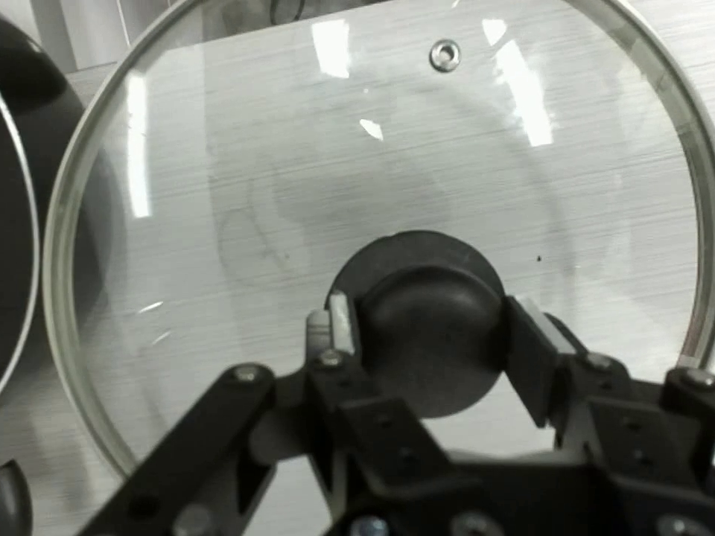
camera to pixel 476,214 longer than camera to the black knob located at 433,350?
Yes

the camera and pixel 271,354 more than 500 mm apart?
No

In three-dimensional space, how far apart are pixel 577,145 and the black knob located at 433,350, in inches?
8.4 in

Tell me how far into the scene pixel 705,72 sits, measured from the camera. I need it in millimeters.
305 mm

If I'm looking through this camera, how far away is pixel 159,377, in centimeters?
34.6 cm

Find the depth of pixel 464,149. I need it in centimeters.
31.8 cm

